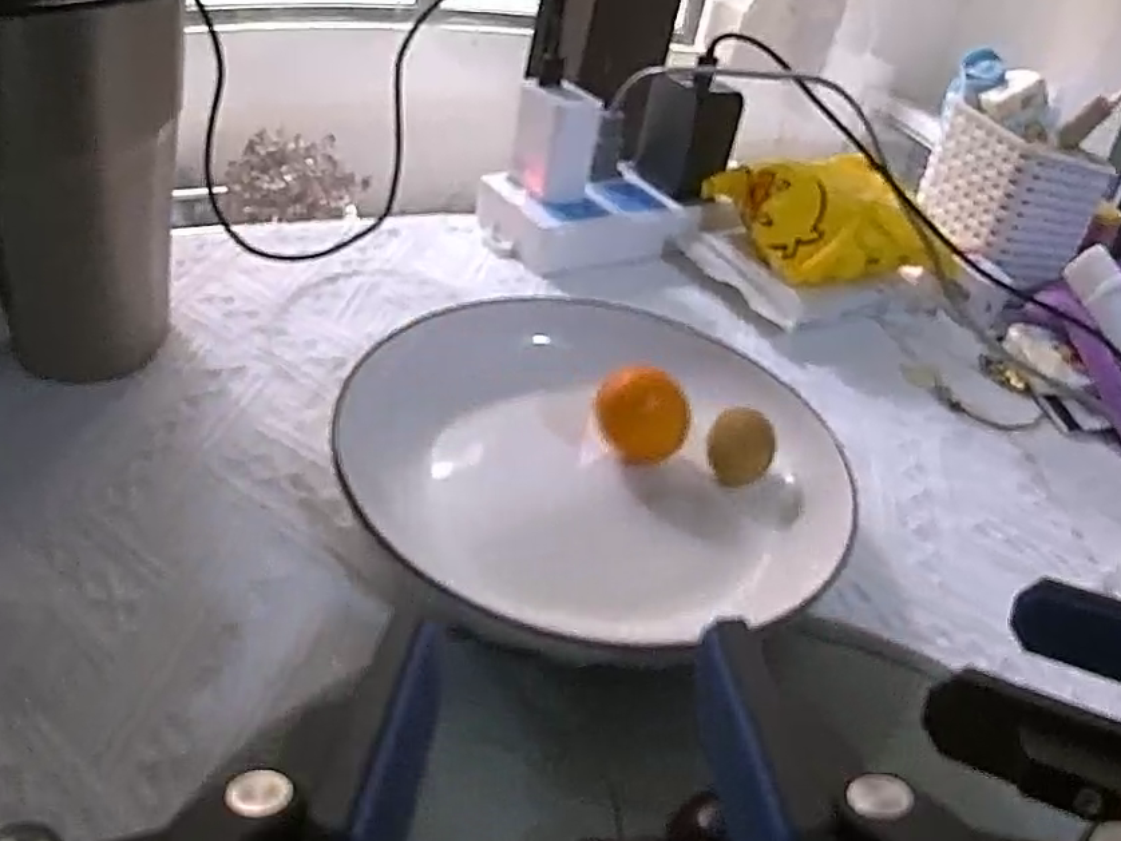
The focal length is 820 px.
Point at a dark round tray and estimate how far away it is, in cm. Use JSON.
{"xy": [541, 726], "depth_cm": 21.4}
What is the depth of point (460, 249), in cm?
41.8
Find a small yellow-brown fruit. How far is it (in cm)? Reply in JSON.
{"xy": [741, 445], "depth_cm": 28.3}
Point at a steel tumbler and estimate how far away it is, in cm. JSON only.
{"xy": [66, 165], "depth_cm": 22.6}
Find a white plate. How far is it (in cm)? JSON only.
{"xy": [434, 392], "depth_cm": 29.8}
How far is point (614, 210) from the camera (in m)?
0.42
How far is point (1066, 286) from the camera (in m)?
0.43
